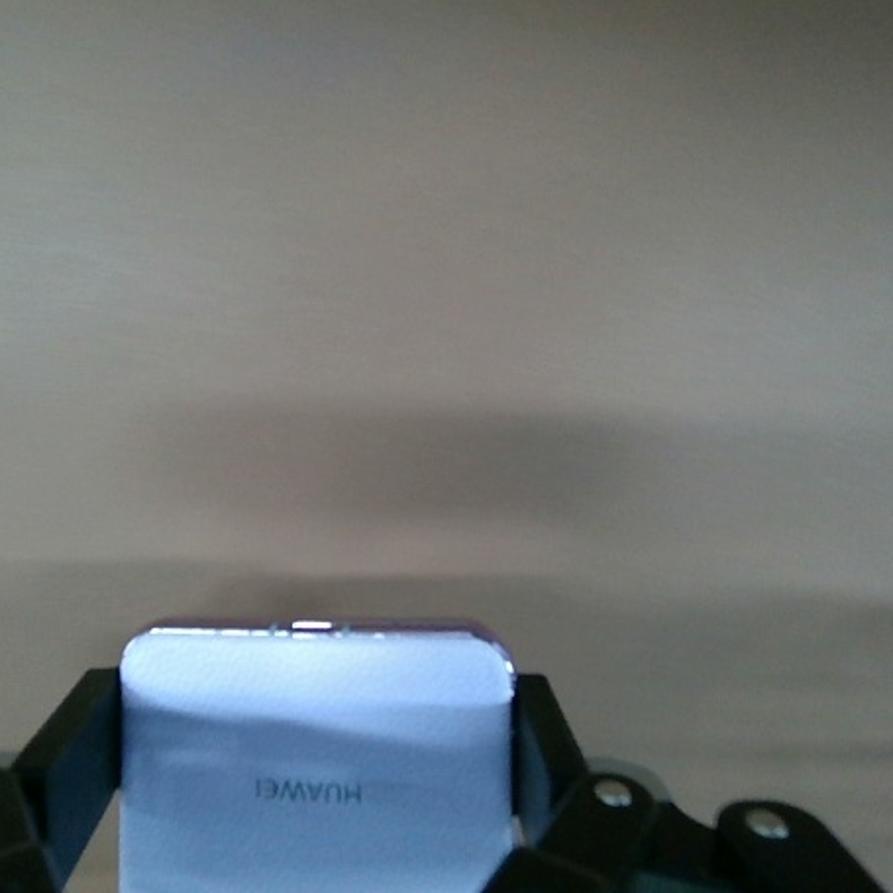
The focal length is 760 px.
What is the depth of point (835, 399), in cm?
22.6
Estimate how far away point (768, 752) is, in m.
0.235
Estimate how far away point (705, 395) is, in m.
0.221
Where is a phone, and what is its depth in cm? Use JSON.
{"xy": [305, 756], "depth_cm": 14.0}
